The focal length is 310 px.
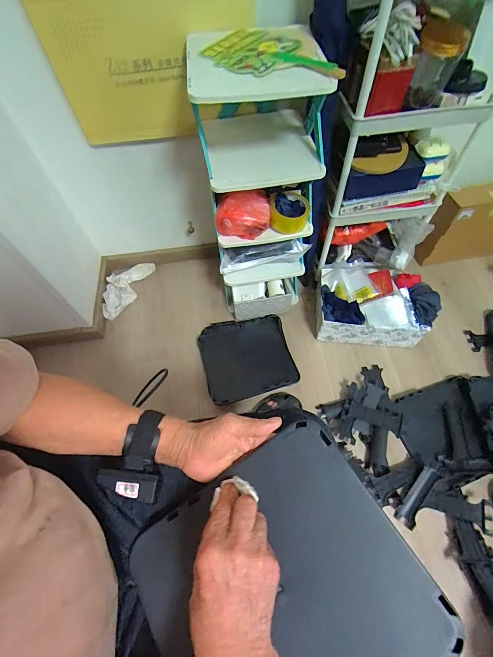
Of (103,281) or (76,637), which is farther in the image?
(103,281)

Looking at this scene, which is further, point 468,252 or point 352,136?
point 468,252

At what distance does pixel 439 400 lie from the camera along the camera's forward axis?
32.89 inches

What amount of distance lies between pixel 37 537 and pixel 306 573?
253mm

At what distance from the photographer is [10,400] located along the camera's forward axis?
0.28 m

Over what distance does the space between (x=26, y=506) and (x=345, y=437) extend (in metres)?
0.71

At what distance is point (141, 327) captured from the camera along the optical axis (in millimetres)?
993

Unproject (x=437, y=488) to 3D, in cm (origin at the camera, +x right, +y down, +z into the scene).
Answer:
(45.2, 37.8, 72.8)

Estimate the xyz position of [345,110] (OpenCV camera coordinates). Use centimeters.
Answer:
(21.4, -47.4, 66.8)

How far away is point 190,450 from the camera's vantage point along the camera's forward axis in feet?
1.13

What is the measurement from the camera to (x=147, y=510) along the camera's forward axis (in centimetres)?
36.7

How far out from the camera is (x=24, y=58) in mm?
570

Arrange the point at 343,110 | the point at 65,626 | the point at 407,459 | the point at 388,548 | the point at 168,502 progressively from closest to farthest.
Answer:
the point at 65,626 < the point at 388,548 < the point at 168,502 < the point at 343,110 < the point at 407,459

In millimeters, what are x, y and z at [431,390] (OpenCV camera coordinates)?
(512, 173, 853)

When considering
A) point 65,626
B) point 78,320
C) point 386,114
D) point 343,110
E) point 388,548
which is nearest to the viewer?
point 65,626

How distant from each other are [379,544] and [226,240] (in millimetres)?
654

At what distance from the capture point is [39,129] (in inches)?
29.26

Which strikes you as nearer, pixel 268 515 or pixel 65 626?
pixel 65 626

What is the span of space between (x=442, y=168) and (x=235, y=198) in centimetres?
49.1

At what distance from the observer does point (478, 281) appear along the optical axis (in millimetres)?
1021

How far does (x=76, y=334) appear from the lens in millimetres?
952

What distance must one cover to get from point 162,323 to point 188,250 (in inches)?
11.39

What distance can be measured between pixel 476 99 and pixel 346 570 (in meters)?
0.83
